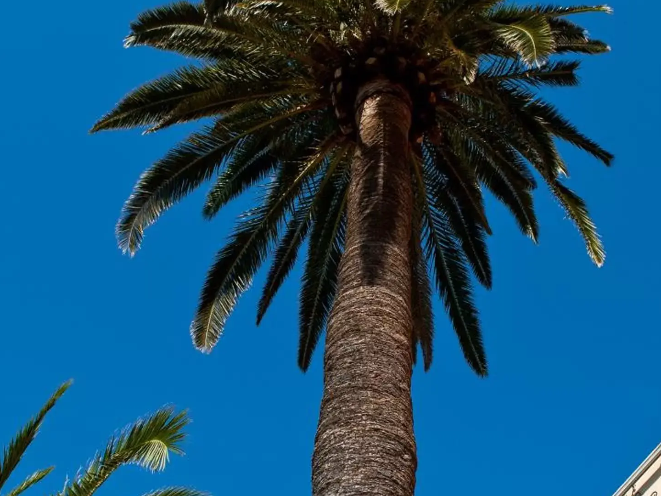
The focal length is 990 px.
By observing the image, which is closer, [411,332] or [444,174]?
[411,332]

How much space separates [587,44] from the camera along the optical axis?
1515cm

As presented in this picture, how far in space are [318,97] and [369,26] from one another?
143 centimetres

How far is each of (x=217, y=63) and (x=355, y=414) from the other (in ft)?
22.5

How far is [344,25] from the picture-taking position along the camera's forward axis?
1240cm

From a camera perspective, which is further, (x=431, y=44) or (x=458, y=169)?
(x=458, y=169)

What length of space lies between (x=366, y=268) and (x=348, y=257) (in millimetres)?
379

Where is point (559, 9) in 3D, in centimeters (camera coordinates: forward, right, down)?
(1457, 337, -349)

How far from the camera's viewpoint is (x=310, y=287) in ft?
51.2

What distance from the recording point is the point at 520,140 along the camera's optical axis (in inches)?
563

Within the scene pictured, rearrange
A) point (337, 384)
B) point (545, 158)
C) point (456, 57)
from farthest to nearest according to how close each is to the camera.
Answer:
point (545, 158) > point (456, 57) > point (337, 384)

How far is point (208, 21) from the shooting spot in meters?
12.3

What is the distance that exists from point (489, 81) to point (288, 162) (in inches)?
125

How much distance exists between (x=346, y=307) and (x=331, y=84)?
4.10m

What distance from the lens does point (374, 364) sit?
8.97m

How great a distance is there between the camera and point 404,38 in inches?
484

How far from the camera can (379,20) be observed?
40.0ft

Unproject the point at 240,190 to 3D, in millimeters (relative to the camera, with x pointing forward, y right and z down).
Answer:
(15581, -1397, -897)

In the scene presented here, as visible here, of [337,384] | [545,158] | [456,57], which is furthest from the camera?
[545,158]

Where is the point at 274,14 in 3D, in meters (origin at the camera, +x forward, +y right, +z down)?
(12.11, -0.67, -2.81)

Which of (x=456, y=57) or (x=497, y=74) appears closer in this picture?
(x=456, y=57)

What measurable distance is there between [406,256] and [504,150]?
5.03 meters

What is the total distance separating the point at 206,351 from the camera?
1523 cm
